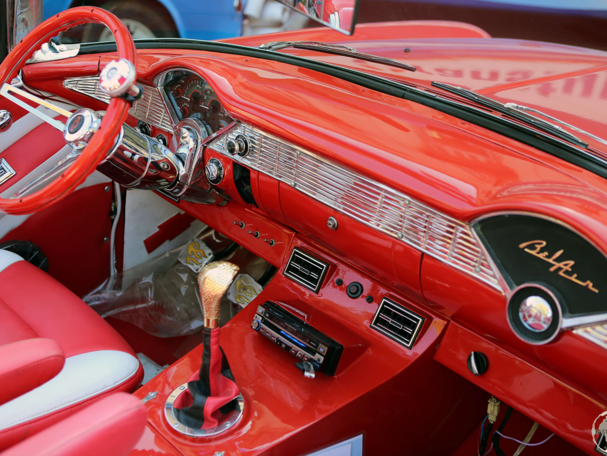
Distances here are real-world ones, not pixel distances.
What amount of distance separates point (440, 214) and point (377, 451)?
0.72m

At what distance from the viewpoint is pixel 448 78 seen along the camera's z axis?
144cm

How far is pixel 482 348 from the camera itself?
1.32m

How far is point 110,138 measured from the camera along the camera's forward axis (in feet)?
3.86

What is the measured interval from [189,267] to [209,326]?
1146 mm

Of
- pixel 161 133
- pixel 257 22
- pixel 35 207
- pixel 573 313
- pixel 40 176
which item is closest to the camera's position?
pixel 573 313

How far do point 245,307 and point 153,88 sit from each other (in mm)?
731

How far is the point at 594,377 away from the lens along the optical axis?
99 cm

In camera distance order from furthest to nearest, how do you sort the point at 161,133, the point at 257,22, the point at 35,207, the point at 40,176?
the point at 257,22 > the point at 161,133 > the point at 40,176 > the point at 35,207

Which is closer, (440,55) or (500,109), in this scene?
(500,109)

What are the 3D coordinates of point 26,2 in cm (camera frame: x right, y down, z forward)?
(-100, -81, 190)

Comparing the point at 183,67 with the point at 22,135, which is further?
the point at 22,135

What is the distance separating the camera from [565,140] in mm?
1156

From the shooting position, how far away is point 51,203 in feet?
3.80

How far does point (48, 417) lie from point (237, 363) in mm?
467

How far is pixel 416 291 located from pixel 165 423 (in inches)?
26.2

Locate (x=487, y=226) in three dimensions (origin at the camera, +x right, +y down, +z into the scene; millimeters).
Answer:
(347, -3, 1007)

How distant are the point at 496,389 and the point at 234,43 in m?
1.38

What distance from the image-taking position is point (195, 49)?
1669mm

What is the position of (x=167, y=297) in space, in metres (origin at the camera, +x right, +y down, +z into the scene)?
(-0.55, 0.28, 2.15)

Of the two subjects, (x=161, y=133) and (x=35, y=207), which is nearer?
(x=35, y=207)

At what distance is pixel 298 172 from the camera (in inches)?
52.6

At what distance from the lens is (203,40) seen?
1793 mm
